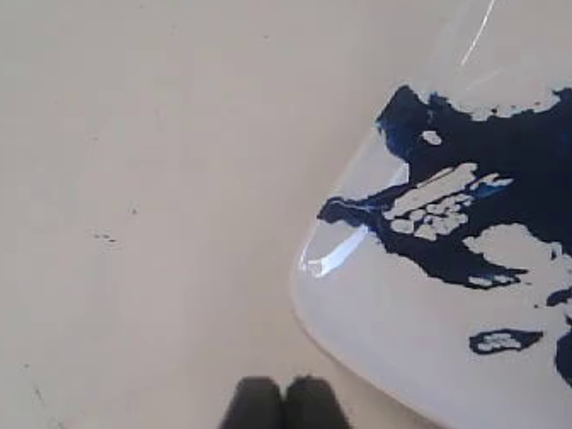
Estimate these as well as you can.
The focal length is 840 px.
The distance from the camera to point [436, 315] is 0.280 metres.
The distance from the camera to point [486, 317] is 0.278 metres.
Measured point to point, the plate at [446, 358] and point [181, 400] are 0.086 metres apart.
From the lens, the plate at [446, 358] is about 0.269 metres away.
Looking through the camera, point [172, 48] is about 0.409 metres away.
